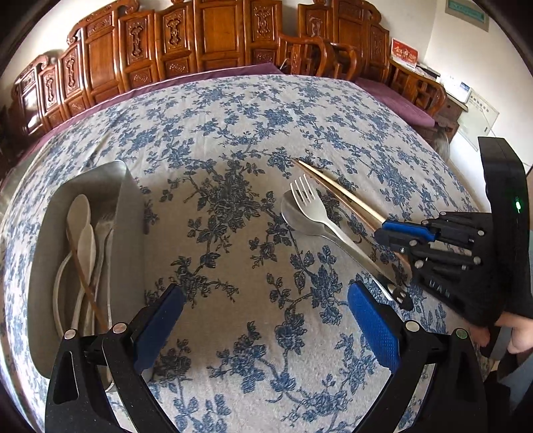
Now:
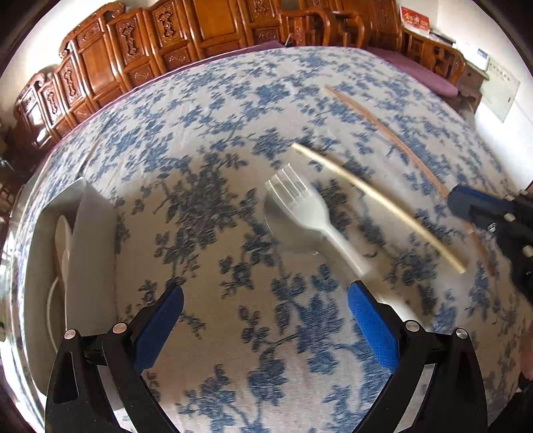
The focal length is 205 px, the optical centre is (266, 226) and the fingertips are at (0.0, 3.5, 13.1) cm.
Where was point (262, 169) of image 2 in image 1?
[276, 177]
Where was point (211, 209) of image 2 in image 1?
[238, 202]
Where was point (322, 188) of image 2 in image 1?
[321, 195]
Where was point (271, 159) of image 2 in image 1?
[283, 170]
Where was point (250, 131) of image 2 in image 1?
[263, 147]
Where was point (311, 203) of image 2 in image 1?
[315, 205]
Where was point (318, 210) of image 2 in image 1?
[321, 210]
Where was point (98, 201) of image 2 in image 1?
[132, 184]
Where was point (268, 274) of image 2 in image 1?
[287, 251]
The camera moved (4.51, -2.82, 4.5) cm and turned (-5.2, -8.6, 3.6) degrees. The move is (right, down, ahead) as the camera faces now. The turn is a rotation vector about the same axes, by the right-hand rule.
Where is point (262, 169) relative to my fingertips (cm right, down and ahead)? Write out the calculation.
In image 1: (276, 177)
Lens distortion: small
With the camera's turn undone = (276, 177) rotated by (5.2, 8.6, -3.6) degrees = (304, 154)
Parallax in x = 304 - 262 = 42 px
Pixels from centre = 304 - 266 = 38 px
Depth = (focal length * move right - pixels from centre * move ahead) / parallax = (205 * 4.51 - 38 * 4.5) / 42 = (924.55 - 171) / 42 = 753.55 / 42 = 17.9 cm
Right of the camera ≈ -0.4 cm
Down from the camera ≈ -5.2 cm
From the fingertips = (right, down, depth) - fingertips = (-0.4, -5.2, 17.9) - (0.0, 3.5, 13.1) = (-0.4, -8.7, 4.8) cm
Between the fingers? no
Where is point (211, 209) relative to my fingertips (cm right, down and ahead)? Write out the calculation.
In image 1: (238, 202)
Lens distortion: small
With the camera's turn undone = (238, 202) rotated by (5.2, 8.6, -3.6) degrees = (267, 184)
Parallax in x = 267 - 211 = 56 px
Pixels from centre = 267 - 266 = 1 px
Depth = (focal length * move right - pixels from centre * move ahead) / parallax = (205 * 4.51 - 1 * 4.5) / 56 = (924.55 - 4.5) / 56 = 920.05 / 56 = 16.4 cm
Right of the camera ≈ -4.5 cm
Down from the camera ≈ -1.5 cm
From the fingertips = (right, down, depth) - fingertips = (-4.5, -1.5, 16.4) - (0.0, 3.5, 13.1) = (-4.5, -5.0, 3.3) cm
Between the fingers? no
